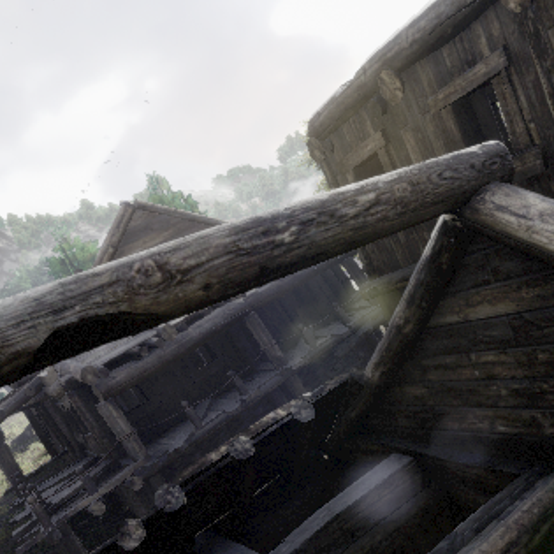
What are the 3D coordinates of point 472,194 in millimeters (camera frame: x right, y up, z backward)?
(1587, 656, -4525)

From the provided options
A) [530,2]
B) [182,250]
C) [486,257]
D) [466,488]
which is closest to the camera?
[182,250]

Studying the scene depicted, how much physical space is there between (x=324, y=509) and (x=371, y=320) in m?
12.3

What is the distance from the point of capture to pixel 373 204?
13.6 feet

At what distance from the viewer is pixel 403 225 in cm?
432

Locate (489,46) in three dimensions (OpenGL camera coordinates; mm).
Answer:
(2535, 2651, -6860)

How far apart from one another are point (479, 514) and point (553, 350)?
157 centimetres

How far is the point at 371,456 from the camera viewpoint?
743 centimetres

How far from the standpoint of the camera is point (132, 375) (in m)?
14.6

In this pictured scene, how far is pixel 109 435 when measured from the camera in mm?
15750

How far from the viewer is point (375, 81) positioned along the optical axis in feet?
27.8

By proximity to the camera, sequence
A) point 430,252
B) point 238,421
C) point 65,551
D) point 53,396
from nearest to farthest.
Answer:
1. point 430,252
2. point 65,551
3. point 238,421
4. point 53,396

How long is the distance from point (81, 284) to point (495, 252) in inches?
122

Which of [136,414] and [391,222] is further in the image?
[136,414]

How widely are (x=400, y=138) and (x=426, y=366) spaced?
3.99m

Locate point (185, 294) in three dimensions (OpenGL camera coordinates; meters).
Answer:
(-0.53, -0.13, -3.66)

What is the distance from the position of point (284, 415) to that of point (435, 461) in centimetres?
184

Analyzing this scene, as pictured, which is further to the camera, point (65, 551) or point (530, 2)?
point (65, 551)

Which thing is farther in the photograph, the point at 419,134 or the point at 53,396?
the point at 53,396

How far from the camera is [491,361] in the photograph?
4964mm

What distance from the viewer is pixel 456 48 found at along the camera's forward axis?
23.9ft

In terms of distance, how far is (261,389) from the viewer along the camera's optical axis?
51.4 feet

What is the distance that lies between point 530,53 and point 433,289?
314cm
